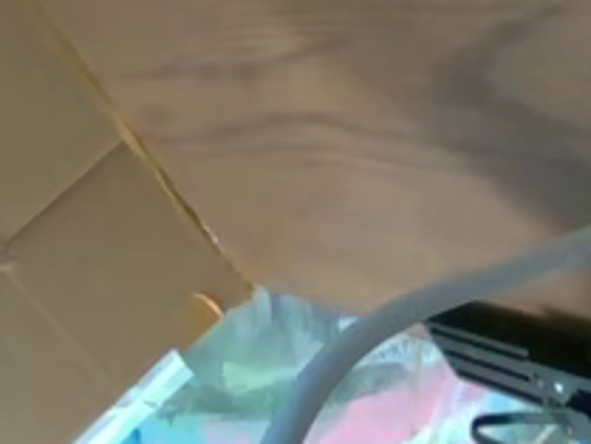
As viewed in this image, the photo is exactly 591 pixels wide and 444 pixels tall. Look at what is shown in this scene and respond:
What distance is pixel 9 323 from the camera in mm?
847

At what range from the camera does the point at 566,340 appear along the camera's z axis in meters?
0.535

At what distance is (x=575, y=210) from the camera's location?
1.495 ft

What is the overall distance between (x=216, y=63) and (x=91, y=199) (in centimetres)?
29.5

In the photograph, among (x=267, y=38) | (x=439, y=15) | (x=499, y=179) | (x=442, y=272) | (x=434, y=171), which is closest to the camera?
(x=439, y=15)

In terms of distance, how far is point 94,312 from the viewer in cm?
89.1

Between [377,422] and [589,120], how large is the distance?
2.479ft

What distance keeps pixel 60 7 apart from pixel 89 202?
18.9cm

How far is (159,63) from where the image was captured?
2.322ft

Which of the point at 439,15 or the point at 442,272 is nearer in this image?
the point at 439,15

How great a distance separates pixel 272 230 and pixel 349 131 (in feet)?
0.784

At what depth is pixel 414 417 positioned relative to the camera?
1.131 metres

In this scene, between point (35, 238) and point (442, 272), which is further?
point (35, 238)

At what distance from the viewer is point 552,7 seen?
375 millimetres

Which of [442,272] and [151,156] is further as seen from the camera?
[151,156]

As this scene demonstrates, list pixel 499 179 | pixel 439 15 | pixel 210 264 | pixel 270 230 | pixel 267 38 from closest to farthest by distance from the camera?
pixel 439 15 → pixel 499 179 → pixel 267 38 → pixel 270 230 → pixel 210 264

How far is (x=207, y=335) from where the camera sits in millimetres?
965

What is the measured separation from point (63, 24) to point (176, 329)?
1.068 ft

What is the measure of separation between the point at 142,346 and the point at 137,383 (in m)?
0.039

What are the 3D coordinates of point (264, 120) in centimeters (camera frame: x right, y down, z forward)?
(-2.4, -6.9, 64.2)

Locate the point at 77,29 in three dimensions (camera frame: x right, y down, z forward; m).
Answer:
(-0.190, -0.167, 0.794)

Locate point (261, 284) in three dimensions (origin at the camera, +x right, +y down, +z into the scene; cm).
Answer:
(-3.7, 6.4, 93.3)

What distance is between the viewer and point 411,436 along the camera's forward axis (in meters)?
1.132
